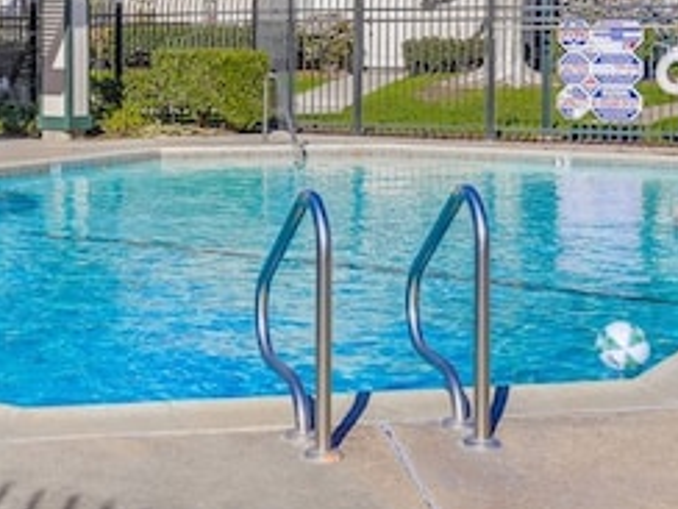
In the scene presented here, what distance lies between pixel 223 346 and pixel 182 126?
1388cm

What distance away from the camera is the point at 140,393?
822 centimetres

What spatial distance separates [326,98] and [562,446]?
21.3 m

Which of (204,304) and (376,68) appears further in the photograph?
(376,68)

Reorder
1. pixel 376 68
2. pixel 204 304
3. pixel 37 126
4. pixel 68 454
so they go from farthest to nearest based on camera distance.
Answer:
pixel 376 68 → pixel 37 126 → pixel 204 304 → pixel 68 454

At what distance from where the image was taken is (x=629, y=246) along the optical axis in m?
13.2

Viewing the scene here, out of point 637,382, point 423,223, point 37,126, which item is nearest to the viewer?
point 637,382

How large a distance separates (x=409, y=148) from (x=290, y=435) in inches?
586

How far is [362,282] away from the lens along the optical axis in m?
11.3

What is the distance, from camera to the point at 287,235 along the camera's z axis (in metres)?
6.25

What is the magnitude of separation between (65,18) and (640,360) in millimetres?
13239

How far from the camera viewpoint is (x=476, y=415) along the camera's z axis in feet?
19.2

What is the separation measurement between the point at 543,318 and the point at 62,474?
545cm

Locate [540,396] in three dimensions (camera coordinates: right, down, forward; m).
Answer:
(0.83, 0.58, 6.55)

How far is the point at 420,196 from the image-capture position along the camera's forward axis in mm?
16546

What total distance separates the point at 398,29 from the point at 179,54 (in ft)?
39.7

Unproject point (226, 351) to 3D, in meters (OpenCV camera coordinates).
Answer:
(-0.66, 0.57, 8.96)

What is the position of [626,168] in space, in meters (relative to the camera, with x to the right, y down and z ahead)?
(3.58, -1.10, 19.52)

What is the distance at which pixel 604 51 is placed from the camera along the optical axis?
21.2 m

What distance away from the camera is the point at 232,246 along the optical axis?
12.7 metres

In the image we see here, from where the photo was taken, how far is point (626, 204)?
16009mm

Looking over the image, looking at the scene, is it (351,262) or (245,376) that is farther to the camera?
(351,262)

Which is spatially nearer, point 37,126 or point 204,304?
point 204,304
